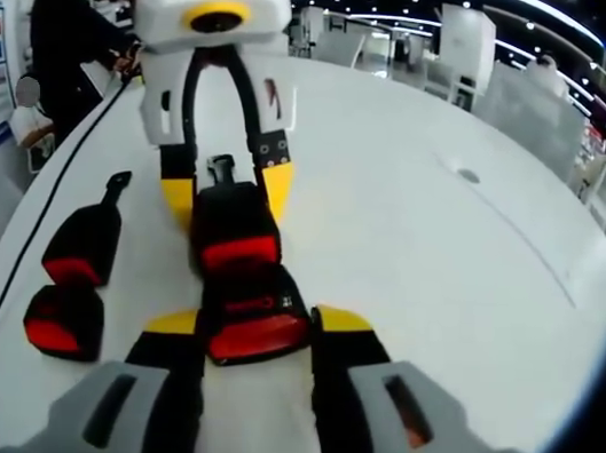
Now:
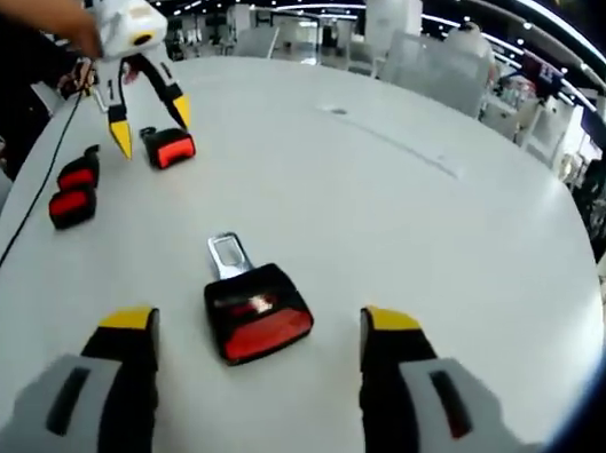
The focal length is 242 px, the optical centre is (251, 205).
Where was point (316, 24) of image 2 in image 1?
[389, 37]
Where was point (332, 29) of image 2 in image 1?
[405, 43]
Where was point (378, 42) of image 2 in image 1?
[454, 65]
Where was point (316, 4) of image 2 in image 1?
[390, 15]
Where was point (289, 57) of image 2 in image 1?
[361, 67]
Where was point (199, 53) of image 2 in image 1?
hidden
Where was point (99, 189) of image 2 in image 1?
[112, 281]
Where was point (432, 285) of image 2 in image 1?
out of view
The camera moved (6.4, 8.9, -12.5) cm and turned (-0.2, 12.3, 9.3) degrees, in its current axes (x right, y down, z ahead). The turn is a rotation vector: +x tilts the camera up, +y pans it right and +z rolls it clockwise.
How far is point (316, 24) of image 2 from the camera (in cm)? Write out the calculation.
Same point in image 1: (389, 37)
Lens distortion: too large to triangulate
Depth by eye ≈ 453.1 cm
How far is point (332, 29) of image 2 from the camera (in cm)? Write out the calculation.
Same point in image 1: (405, 43)
Lens distortion: too large to triangulate
Depth by eye ≈ 447.4 cm
